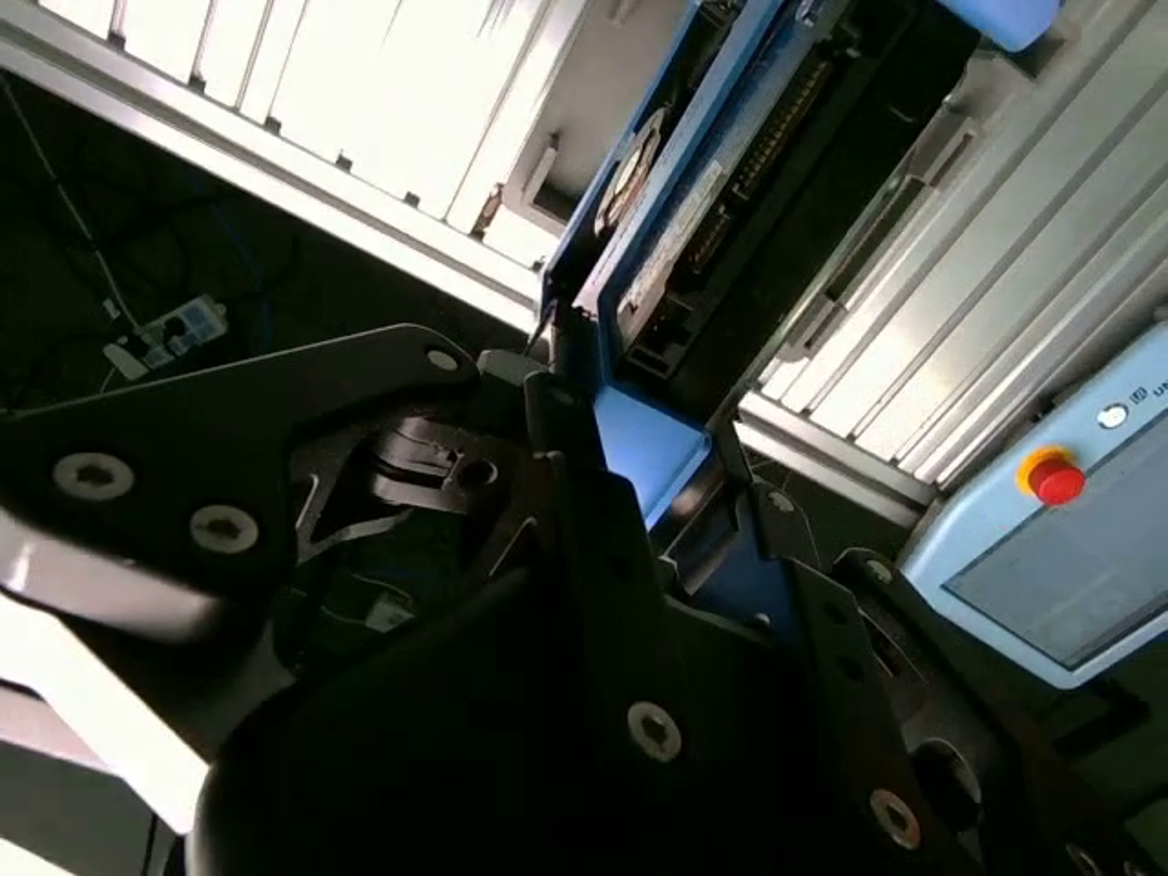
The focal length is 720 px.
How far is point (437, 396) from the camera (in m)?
0.104
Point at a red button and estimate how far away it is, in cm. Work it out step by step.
Location: (1055, 482)
Endpoints: (1038, 463), (1074, 499)
Apparent size = √((1074 - 1038)² + (499 - 463)²) = 51 px
Real size ≈ 3.1 cm
Distance from the camera = focal length · real size / apparent size = 720 · 3.1 / 51 = 43.8 cm
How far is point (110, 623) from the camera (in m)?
0.064
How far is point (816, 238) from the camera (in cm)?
12.0
